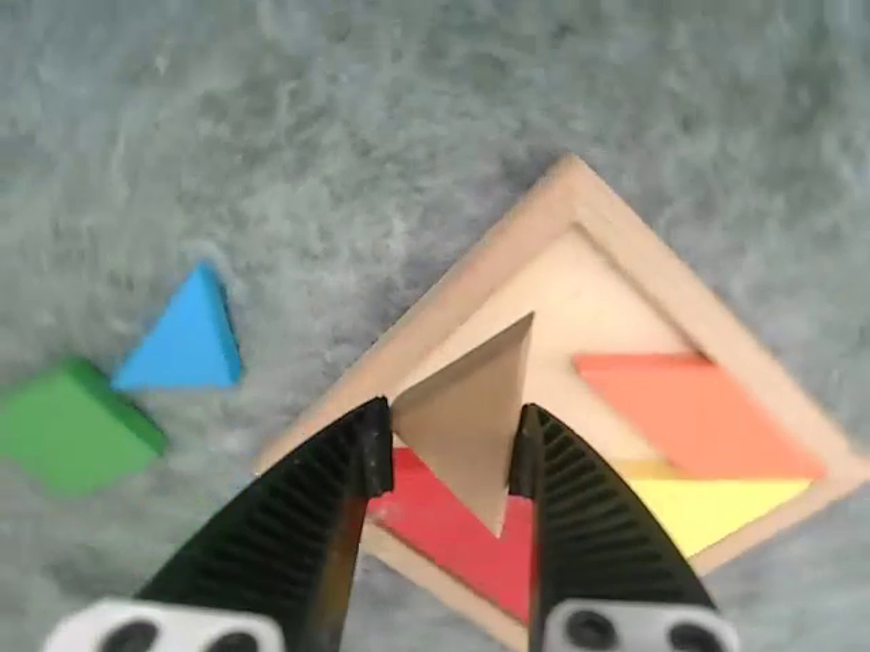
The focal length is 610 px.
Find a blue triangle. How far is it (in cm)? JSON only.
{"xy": [184, 338], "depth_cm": 15.1}
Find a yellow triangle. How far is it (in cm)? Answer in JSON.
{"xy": [708, 510], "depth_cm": 17.5}
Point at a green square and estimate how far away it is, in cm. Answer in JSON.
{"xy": [67, 427], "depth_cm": 16.4}
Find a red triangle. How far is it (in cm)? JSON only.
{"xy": [456, 535], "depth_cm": 18.1}
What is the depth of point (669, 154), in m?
0.137
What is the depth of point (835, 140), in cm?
13.6
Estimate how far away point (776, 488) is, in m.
0.171
